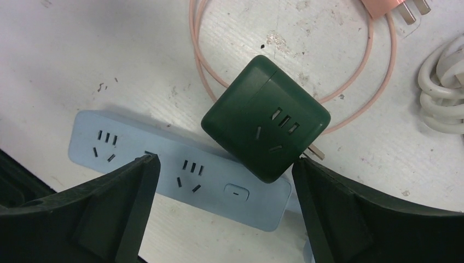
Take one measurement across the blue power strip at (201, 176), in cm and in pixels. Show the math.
Actual size ≈ 19.1 cm
Endpoints: (72, 130), (297, 211)
Size in the image = √((297 - 72)² + (211 - 130)²) = 239 px
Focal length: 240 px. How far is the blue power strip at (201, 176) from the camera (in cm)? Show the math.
Depth = focal length · actual size / size in the image = 240 · 19.1 / 239 = 19.2 cm
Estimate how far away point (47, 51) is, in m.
0.20
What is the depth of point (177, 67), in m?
0.20
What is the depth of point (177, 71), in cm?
19.5
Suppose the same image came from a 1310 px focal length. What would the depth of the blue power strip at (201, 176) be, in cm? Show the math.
Depth = focal length · actual size / size in the image = 1310 · 19.1 / 239 = 104.7 cm
